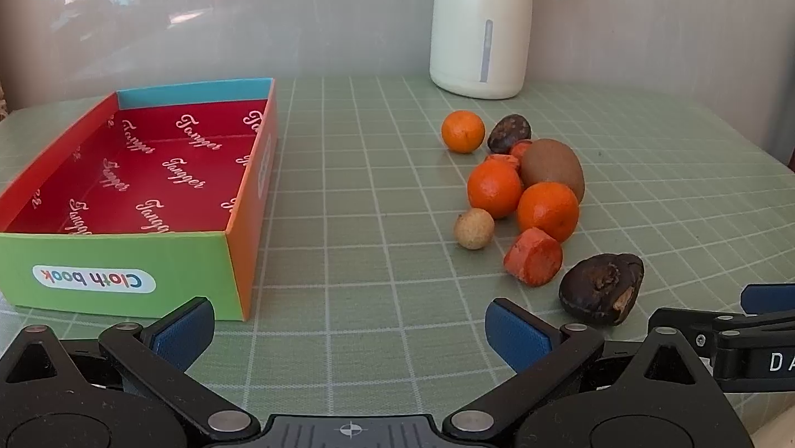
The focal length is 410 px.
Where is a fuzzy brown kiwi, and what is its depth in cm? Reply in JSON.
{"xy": [554, 167], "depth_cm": 26.9}
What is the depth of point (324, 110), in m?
0.454
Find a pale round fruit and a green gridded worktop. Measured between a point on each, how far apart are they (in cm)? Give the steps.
Pale round fruit: pixel (473, 228), depth ≈ 24.2 cm
Green gridded worktop: pixel (351, 206), depth ≈ 29.7 cm
Offset across the image ≈ 7.4 cm
Depth offset = 29.7 − 24.2 = 5.5 cm
Total distance = √(offset across the image² + depth offset²) = √(7.4² + 5.5²) = 9.2 cm
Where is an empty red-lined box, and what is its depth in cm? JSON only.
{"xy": [127, 281], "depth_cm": 18.1}
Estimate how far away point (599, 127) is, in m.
0.432
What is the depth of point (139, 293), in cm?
18.6
